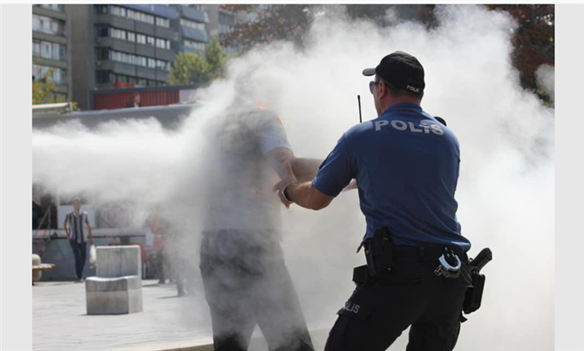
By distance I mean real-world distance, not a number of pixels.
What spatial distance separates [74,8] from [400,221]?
78902 mm

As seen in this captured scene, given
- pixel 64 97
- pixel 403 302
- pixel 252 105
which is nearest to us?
pixel 403 302

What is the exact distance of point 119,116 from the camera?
1294 centimetres

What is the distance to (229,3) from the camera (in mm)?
17703

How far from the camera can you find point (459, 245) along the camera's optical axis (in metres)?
3.47

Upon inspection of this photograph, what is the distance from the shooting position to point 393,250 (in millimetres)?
3354

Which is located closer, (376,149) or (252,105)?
(376,149)

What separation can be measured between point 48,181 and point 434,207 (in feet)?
12.6

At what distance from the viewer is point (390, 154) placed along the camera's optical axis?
134 inches

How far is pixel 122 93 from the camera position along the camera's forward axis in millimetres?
25453

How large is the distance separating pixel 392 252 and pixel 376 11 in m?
9.29

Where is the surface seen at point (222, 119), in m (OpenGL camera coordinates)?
(-0.37, 0.30, -4.64)

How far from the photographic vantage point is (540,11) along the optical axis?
535 inches

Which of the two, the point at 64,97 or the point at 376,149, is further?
the point at 64,97

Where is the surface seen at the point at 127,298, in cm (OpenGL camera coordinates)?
(-175, -131, -929)

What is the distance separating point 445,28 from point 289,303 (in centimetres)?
388

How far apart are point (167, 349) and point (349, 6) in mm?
8079

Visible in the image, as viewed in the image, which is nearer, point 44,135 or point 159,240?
point 44,135

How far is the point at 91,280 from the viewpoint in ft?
30.7

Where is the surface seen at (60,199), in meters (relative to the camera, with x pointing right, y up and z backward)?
(-4.12, -0.43, -15.49)

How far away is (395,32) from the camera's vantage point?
23.0 feet

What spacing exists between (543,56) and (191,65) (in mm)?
49311

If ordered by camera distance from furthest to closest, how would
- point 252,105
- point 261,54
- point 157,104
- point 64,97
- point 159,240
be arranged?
point 64,97 → point 157,104 → point 159,240 → point 261,54 → point 252,105
